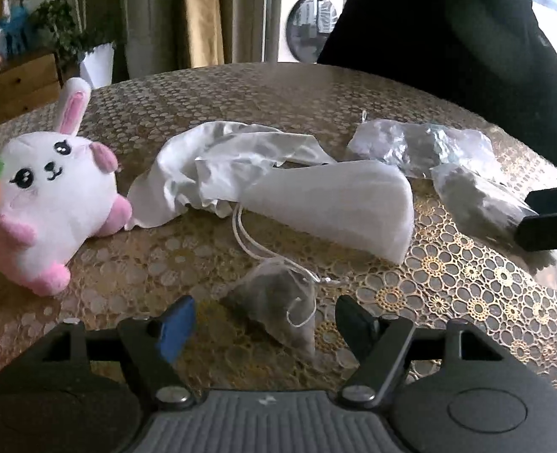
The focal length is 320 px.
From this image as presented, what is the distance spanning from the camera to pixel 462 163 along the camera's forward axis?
27.7 centimetres

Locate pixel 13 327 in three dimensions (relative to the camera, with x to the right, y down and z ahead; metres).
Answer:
(-0.167, 0.065, 0.141)

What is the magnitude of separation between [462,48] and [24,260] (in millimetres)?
793

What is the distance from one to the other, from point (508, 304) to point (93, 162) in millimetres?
300

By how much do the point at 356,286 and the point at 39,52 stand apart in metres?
1.669

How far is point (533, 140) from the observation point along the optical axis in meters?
0.573

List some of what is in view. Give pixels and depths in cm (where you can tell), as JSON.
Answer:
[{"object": "small mesh sachet", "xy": [282, 312]}, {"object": "white pouch", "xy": [345, 206], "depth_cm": 21.0}, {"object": "crumpled white cloth", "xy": [227, 163], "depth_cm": 25.7}, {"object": "gold lace cover", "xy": [459, 282]}]

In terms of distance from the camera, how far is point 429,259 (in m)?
0.210

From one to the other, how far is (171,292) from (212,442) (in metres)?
0.145

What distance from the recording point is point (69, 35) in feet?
3.441

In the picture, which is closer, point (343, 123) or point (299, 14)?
point (343, 123)

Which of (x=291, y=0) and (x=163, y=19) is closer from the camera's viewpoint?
(x=163, y=19)

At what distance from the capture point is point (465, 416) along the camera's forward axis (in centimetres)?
4.3

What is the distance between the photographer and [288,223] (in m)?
0.220

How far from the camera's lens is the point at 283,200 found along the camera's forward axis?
217 mm

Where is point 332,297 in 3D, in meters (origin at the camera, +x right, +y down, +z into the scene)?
(0.032, 0.042, 0.184)

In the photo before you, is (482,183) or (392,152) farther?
(392,152)

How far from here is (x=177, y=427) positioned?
0.153ft
